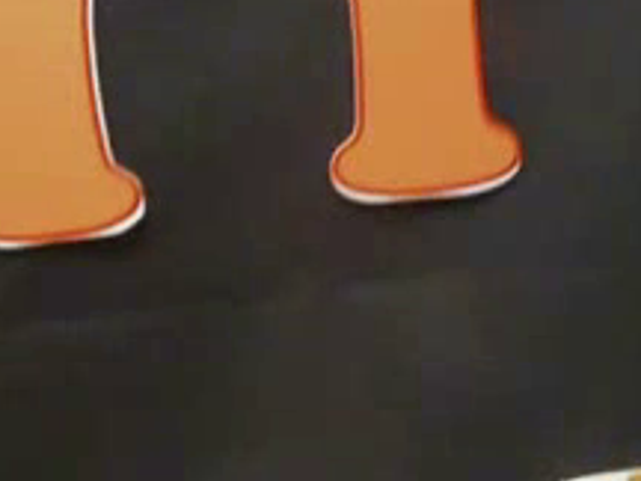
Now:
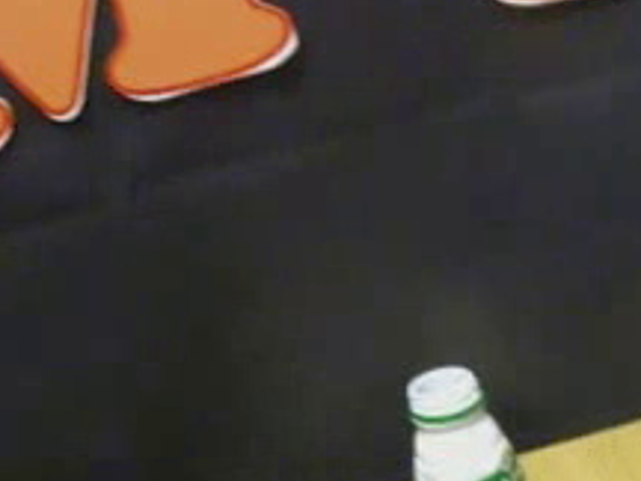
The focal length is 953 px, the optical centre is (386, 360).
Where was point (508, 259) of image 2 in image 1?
[315, 443]
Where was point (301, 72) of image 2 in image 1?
[143, 241]
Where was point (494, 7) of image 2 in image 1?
[338, 200]
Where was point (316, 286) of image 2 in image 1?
[129, 441]
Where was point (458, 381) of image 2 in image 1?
out of view
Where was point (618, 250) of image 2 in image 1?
[423, 440]
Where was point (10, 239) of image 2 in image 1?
out of view
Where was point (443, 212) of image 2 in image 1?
[258, 386]
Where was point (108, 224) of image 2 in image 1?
out of view
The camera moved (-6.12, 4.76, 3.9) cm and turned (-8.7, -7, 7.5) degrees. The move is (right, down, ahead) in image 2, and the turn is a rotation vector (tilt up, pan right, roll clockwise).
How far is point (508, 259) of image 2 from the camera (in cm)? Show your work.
Match in image 1: (315, 443)
Lens distortion: too large to triangulate
Depth ≈ 79.1 cm
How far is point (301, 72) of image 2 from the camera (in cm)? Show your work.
Match in image 1: (143, 241)
Lens distortion: too large to triangulate
Depth ≈ 72.5 cm
